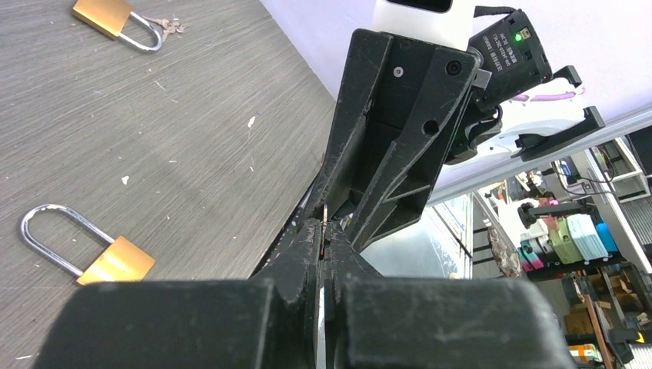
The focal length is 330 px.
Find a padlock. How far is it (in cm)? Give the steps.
Position in the image: (123, 264)
Opposite edges: (70, 273), (96, 226)
Size in the image = sqrt((96 - 70)^2 + (273 - 226)^2) = 54 px
Physical size ≈ 4.8 cm
Depth = focal length * physical size / size in the image = 330 * 4.8 / 54 = 29.3 cm
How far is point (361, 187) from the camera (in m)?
0.205
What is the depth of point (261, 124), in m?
0.574
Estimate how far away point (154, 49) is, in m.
0.461
